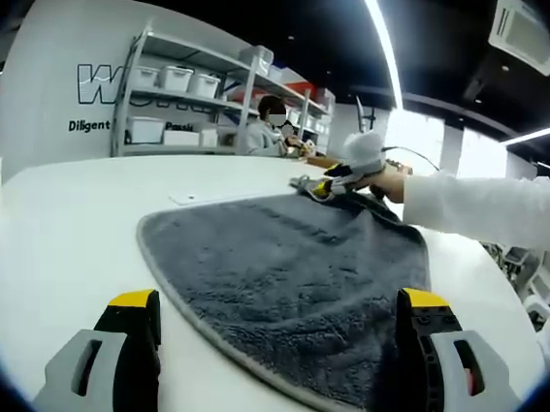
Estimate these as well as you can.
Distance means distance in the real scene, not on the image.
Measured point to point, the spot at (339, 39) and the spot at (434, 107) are 12.2 feet apart.
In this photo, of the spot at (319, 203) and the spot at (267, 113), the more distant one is the spot at (267, 113).
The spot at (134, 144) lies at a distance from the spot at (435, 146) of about 21.0 feet.
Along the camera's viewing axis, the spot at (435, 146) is 13.8 feet out.
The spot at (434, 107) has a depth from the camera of 12.9 feet.
